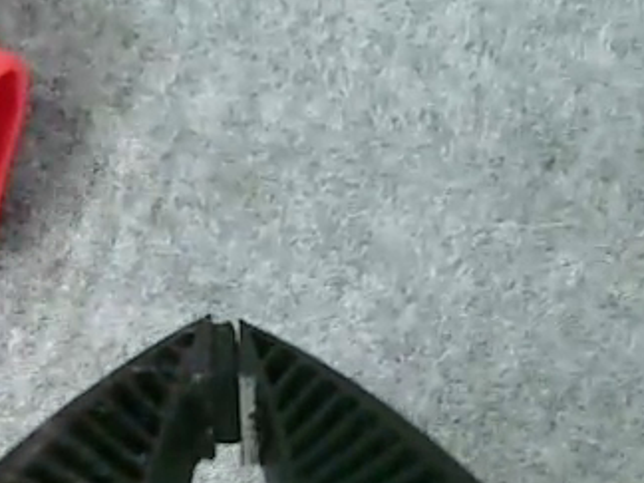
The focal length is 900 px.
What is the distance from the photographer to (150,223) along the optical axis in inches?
7.27

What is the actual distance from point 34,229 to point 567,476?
136mm

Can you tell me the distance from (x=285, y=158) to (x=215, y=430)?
0.071 m

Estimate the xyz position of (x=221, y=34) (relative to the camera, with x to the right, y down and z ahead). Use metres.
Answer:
(-0.019, -0.040, 0.172)

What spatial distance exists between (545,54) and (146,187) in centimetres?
8.4

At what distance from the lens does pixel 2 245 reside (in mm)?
183

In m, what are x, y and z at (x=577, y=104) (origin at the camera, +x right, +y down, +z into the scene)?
(0.052, -0.028, 0.184)

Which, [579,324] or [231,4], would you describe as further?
[579,324]

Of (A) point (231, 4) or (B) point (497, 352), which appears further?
(B) point (497, 352)

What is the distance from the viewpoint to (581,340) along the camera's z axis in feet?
0.675

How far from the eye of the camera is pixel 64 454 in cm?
10.2

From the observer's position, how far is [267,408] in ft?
0.379

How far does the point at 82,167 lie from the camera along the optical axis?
0.179 m

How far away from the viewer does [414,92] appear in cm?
18.0

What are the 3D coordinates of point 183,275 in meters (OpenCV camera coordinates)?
(-0.029, 0.007, 0.190)

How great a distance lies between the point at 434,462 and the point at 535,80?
10.2 centimetres

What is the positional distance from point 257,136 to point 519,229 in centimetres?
6.0

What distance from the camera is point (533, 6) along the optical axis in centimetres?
17.6

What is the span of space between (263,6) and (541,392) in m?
0.108

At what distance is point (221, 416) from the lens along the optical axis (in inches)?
4.99

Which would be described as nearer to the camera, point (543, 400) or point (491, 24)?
point (491, 24)
